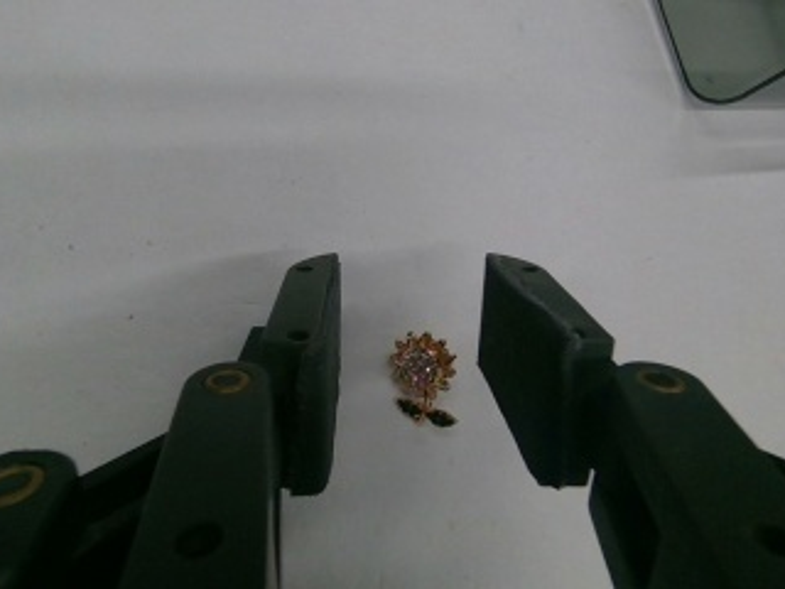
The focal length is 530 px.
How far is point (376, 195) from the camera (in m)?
0.132
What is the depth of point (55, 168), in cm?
10.8
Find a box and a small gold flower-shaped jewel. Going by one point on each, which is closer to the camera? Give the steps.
Box: pixel (764, 50), depth ≈ 15.7 cm
Small gold flower-shaped jewel: pixel (423, 376), depth ≈ 11.8 cm
Compare the depths: 11.8 < 15.7
Closer to the camera: small gold flower-shaped jewel
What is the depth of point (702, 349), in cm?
15.9
